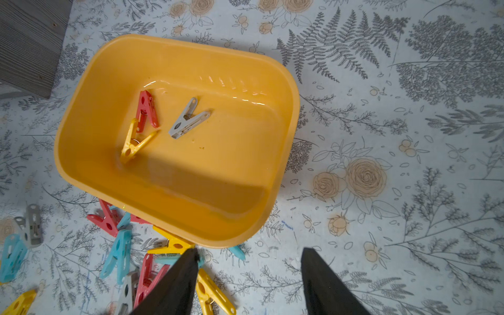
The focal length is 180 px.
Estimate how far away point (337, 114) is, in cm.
20.7
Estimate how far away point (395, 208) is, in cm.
17.8
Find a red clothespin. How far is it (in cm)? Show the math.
Pixel: (146, 109)
Opposite edges: (136, 112), (155, 108)
Apparent span = √((155 - 136)² + (112 - 108)²) = 19 px
Actual span ≈ 2.6 cm
Depth = focal length · actual span / apparent span = 180 · 2.6 / 19 = 24.6 cm
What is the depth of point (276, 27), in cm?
24.5
